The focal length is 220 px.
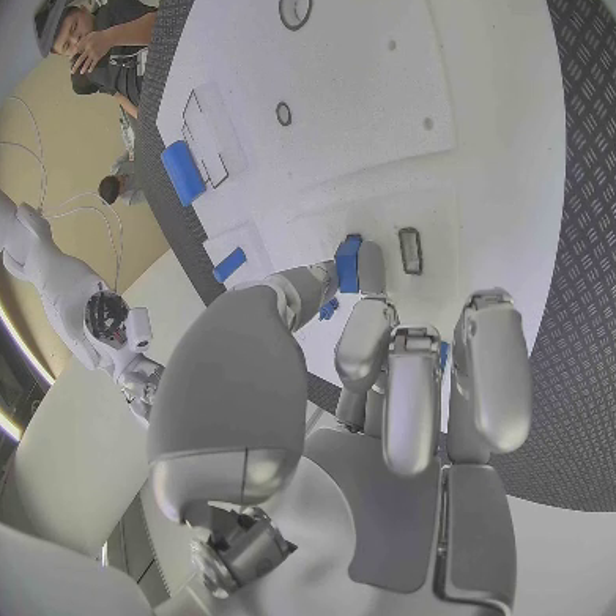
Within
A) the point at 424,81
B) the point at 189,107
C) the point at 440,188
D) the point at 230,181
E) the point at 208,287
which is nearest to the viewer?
the point at 424,81

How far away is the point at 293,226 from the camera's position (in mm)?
164

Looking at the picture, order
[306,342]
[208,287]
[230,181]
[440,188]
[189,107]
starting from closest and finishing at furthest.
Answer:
[440,188] < [189,107] < [230,181] < [306,342] < [208,287]

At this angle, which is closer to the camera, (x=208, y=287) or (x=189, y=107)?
(x=189, y=107)

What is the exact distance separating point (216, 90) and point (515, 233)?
218 millimetres

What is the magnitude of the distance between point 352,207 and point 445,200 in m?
0.05

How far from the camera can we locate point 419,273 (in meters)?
0.11

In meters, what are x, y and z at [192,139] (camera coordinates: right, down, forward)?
(-0.114, -0.129, 0.168)

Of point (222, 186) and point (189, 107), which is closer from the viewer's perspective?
point (189, 107)

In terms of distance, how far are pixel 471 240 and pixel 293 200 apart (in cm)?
11.9

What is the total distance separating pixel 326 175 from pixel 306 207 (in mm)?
31

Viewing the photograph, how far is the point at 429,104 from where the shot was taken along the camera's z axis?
0.06 m

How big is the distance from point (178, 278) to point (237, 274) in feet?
3.70

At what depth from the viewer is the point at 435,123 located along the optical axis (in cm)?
6.7

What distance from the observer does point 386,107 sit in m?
0.08

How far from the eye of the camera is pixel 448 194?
81 millimetres

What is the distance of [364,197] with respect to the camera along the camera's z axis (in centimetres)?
11.2

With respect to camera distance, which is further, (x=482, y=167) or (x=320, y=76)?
(x=320, y=76)

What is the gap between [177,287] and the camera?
115.3cm

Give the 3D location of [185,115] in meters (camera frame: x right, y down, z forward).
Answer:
(-0.117, -0.141, 0.151)

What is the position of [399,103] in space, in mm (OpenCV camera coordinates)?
(38, -72, 72)

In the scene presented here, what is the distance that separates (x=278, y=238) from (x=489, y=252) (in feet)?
0.53

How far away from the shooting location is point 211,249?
284 mm
